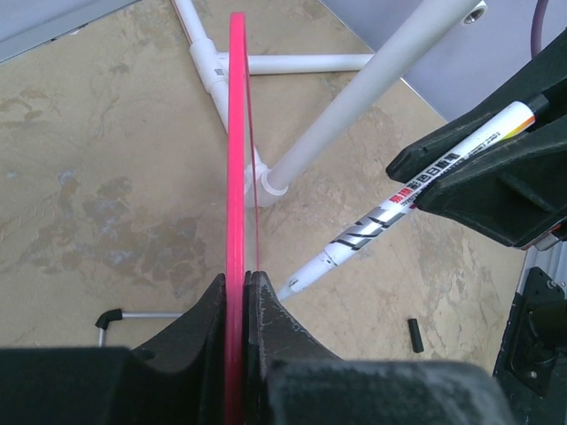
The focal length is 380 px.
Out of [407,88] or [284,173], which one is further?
[407,88]

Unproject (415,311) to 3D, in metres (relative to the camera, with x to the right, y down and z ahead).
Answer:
(0.174, 0.131, 0.511)

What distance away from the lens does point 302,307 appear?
0.441 meters

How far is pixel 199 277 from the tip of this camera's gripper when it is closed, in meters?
0.268

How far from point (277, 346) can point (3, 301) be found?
0.345 metres

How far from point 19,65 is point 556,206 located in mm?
499

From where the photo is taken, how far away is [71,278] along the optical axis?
347mm

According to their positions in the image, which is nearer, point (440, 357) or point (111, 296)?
point (111, 296)

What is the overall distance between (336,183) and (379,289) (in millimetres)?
153

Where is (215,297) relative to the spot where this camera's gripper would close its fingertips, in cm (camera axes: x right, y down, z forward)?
(-0.5, 0.0, -3.5)

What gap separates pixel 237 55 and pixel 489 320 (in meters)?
0.561

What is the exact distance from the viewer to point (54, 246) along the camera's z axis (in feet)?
1.151

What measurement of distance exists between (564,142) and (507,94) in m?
0.029

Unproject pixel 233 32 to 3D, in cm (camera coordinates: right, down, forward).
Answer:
(-2.2, -8.0, 16.7)

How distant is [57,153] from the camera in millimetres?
385

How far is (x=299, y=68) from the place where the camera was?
57.3 centimetres

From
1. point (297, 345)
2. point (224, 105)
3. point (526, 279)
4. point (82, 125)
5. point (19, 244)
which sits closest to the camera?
point (297, 345)

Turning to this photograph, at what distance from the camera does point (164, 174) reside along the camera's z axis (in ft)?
1.405

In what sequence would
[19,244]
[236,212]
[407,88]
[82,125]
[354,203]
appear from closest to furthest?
[236,212], [19,244], [82,125], [354,203], [407,88]

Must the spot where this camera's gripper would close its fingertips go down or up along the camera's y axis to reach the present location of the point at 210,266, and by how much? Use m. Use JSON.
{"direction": "down", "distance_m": 0.034}

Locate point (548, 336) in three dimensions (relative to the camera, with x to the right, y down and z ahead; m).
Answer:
(0.383, 0.180, 0.563)

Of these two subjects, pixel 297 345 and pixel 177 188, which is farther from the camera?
pixel 177 188

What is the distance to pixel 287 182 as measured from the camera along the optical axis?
413mm

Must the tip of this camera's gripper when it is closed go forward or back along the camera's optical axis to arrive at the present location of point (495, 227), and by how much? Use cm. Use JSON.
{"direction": "forward", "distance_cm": 2.3}

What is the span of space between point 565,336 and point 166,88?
644mm

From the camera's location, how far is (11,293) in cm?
32.1

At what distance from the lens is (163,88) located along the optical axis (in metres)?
0.473
